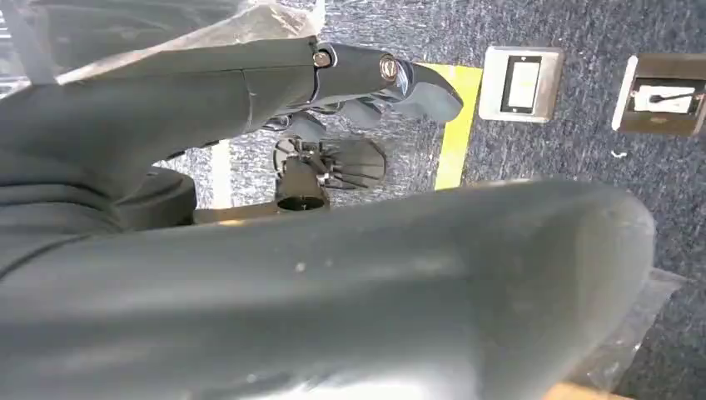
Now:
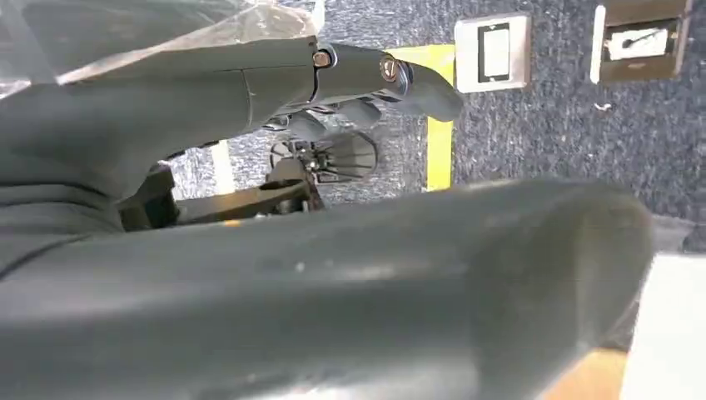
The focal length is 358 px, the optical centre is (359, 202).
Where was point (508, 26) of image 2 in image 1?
[539, 59]
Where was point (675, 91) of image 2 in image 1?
[691, 150]
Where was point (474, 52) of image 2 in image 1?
[501, 80]
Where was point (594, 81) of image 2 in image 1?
[615, 128]
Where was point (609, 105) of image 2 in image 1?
[625, 154]
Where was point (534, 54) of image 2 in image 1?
[560, 92]
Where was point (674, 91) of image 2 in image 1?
[690, 150]
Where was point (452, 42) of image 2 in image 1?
[480, 67]
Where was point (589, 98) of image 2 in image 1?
[607, 144]
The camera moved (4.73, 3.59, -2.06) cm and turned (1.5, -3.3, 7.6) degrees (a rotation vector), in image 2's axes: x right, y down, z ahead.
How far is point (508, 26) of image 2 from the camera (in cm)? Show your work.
Same point in image 1: (539, 59)
Lens distortion: small
Without the rotation = (539, 59) rotated by (-1.5, 3.3, -7.6) degrees = (543, 41)
Disparity in x = 543 - 508 = 35 px
Pixels from centre = 543 - 359 = 184 px
Depth = (focal length * move right - pixels from centre * move ahead) / disparity = (358 * 4.73 - 184 * (-2.06)) / 35 = (1693.34 - (-379.04)) / 35 = 2072.38 / 35 = 59.2 cm
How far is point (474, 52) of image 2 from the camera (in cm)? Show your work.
Same point in image 1: (501, 80)
Lens distortion: small
Without the rotation = (501, 80) rotated by (-1.5, 3.3, -7.6) degrees = (507, 68)
Disparity in x = 507 - 474 = 33 px
Pixels from centre = 507 - 359 = 148 px
Depth = (focal length * move right - pixels from centre * move ahead) / disparity = (358 * 4.73 - 148 * (-2.06)) / 33 = (1693.34 - (-304.88)) / 33 = 1998.22 / 33 = 60.6 cm
